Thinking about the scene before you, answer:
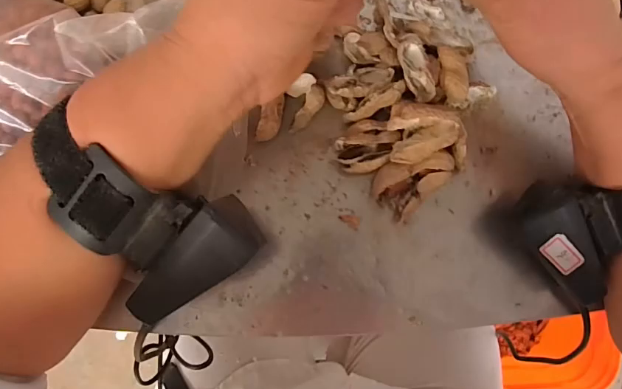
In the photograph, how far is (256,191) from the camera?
9.43 inches

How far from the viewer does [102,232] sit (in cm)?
16.4

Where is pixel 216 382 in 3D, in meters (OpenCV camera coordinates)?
(-0.105, 0.201, 0.452)

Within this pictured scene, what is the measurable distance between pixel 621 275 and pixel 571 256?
0.04m

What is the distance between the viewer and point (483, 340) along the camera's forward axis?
1.596 ft

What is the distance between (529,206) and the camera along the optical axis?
7.93 inches

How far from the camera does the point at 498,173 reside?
240 millimetres

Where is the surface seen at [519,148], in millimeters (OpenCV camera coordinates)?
(120, -27, 242)

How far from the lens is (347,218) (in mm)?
235

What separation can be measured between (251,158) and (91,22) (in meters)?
0.12

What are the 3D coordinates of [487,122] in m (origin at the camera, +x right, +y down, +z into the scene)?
(0.101, -0.042, 0.244)

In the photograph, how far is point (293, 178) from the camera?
0.24 meters

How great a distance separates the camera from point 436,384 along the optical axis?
447 mm

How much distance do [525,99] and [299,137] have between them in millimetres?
138

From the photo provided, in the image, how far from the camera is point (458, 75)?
8.76 inches
